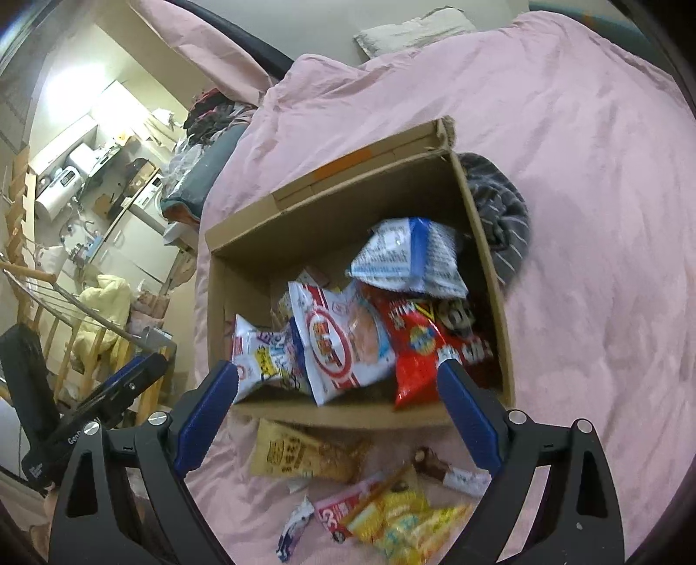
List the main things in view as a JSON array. ["cardboard box", "snack packages", "pink bedding", "pillow", "dark striped cloth", "gripper"]
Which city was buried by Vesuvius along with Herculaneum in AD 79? Pompeii was buried along with Herculaneum.
What is the depth value of the grey cloth near column 500, row 217? 23.0 centimetres
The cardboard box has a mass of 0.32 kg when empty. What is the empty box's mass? 0.32 kg
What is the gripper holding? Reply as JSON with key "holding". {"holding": null}
Let me check the distance from point column 351, row 115 to the grey cloth near column 500, row 217. 60.5 centimetres
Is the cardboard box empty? No, there are several snack packages in it.
